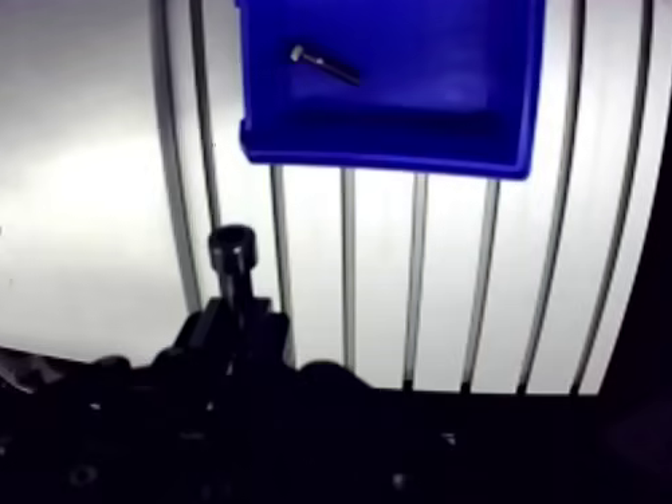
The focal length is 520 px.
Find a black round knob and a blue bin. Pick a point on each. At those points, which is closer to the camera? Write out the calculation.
Black round knob: pixel (232, 240), depth ≈ 15.9 cm
Blue bin: pixel (443, 55), depth ≈ 29.9 cm
Comparison: 15.9 < 29.9
Answer: black round knob
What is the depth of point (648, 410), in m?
0.909
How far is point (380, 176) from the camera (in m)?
0.343
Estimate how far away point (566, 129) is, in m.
0.313
